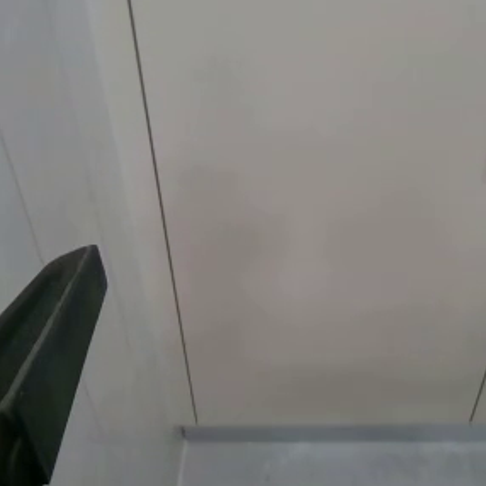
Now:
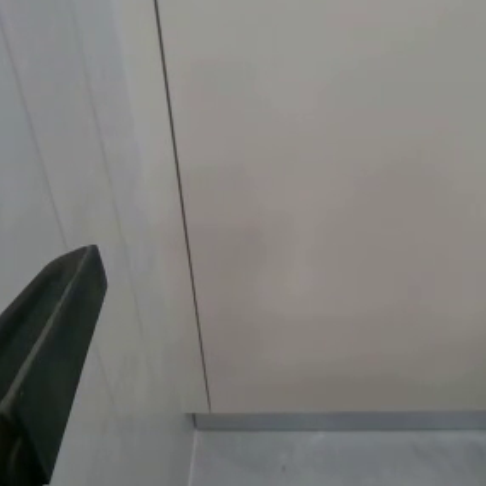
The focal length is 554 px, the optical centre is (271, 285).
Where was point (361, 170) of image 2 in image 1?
[333, 203]
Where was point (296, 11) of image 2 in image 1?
[267, 63]
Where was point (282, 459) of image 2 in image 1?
[268, 469]
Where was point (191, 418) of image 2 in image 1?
[178, 430]
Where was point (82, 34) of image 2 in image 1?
[68, 91]
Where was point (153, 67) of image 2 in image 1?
[137, 111]
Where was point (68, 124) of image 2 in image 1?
[55, 177]
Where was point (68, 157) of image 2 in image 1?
[55, 206]
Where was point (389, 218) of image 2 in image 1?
[362, 246]
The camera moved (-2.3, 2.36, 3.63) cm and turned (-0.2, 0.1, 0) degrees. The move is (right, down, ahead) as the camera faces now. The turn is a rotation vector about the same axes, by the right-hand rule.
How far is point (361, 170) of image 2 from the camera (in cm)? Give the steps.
Same point in image 1: (333, 203)
Lens distortion: small
With the camera's turn undone = (333, 203) rotated by (0.2, -0.1, 0) degrees = (332, 201)
Parallax in y = 201 - 170 = 31 px
Pixels from centre = 201 - 285 = -84 px
Depth = (focal length * move down - pixels from centre * move ahead) / parallax = (554 * 2.36 - (-84) * 3.63) / 31 = (1307.44 - (-304.92)) / 31 = 1612.36 / 31 = 52.0 cm
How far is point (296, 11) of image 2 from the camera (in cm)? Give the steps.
Same point in image 1: (267, 63)
Lens distortion: small
With the camera's turn undone = (267, 63) rotated by (0.2, -0.1, 0) degrees = (266, 61)
Parallax in y = 61 - 11 = 50 px
Pixels from centre = 61 - 285 = -224 px
Depth = (focal length * move down - pixels from centre * move ahead) / parallax = (554 * 2.36 - (-224) * 3.63) / 50 = (1307.44 - (-813.12)) / 50 = 2120.56 / 50 = 42.4 cm
